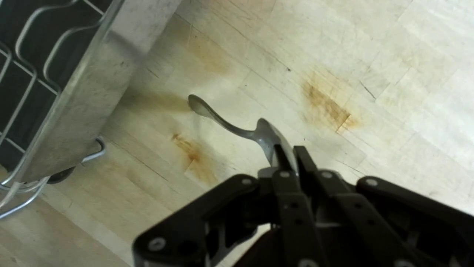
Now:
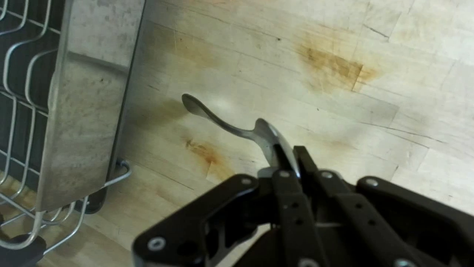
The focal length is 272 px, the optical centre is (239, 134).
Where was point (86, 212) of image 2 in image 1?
[47, 183]
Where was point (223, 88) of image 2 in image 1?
[225, 96]
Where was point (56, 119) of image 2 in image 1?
[72, 95]
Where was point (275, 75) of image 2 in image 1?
[276, 99]
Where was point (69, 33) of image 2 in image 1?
[117, 15]
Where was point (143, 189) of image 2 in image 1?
[111, 169]
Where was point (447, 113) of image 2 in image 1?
[399, 170]
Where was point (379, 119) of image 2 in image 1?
[349, 161]
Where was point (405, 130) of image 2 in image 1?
[366, 174]
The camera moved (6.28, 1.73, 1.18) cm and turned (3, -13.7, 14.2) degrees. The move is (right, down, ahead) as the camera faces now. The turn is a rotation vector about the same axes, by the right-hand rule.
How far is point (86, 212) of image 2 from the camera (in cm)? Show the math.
Same point in image 1: (47, 183)
Lens distortion: small
With the camera's turn undone = (47, 183) rotated by (-3, 13.7, -14.2) degrees = (146, 225)
Disparity in x = 146 − 86 = 60 px
Pixels from centre = 146 − 239 = -93 px
Depth = (focal length × move right − pixels from centre × move ahead) ÷ disparity = (272 × 6.28 − (-93) × 1.18) ÷ 60 = (1708.16 − (-109.74)) ÷ 60 = 1817.9 ÷ 60 = 30.3 cm
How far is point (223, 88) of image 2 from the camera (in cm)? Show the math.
Same point in image 1: (225, 96)
Lens distortion: small
With the camera's turn undone = (225, 96) rotated by (-3, 13.7, -14.2) degrees = (283, 106)
Disparity in x = 283 − 223 = 60 px
Pixels from centre = 283 − 239 = 44 px
Depth = (focal length × move right − pixels from centre × move ahead) ÷ disparity = (272 × 6.28 − 44 × 1.18) ÷ 60 = (1708.16 − 51.92) ÷ 60 = 1656.24 ÷ 60 = 27.6 cm
